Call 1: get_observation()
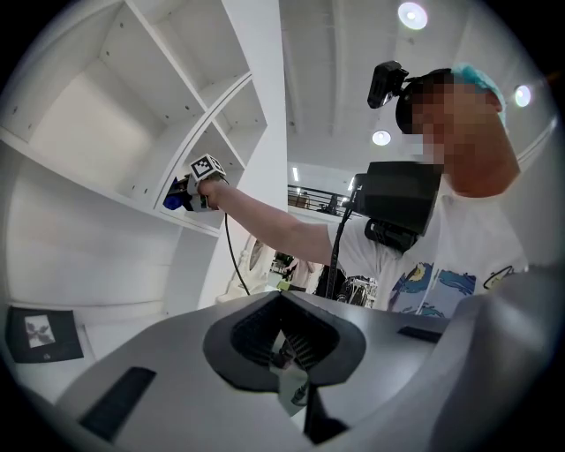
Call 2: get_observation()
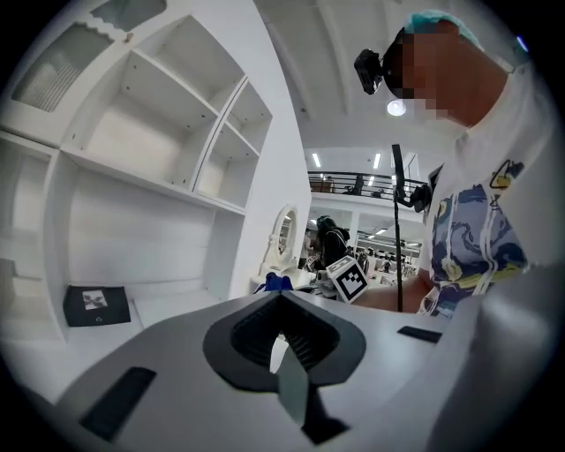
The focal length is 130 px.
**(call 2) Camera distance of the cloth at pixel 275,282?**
about 0.24 m

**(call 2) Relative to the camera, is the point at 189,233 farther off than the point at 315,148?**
no

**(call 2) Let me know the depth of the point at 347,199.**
about 3.88 m

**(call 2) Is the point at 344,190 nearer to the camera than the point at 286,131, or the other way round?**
the point at 286,131

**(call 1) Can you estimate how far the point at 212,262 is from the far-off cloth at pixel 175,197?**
about 0.29 m

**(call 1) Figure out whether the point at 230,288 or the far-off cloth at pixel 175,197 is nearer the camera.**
the far-off cloth at pixel 175,197

